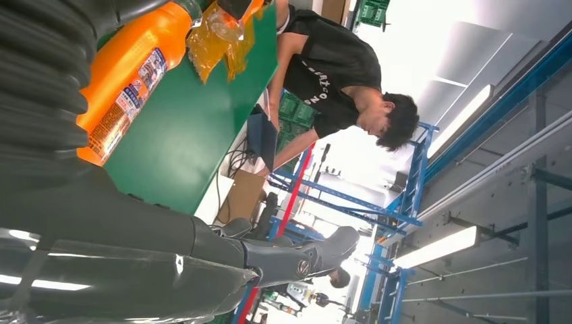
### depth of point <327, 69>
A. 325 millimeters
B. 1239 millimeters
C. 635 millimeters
B

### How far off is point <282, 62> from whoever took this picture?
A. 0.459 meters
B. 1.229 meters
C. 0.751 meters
B

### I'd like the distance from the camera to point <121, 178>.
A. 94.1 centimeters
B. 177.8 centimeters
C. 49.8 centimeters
C

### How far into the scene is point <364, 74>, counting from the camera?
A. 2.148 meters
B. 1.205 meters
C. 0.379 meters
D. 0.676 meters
B

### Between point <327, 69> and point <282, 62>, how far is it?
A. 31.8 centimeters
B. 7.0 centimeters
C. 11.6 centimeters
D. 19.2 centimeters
D

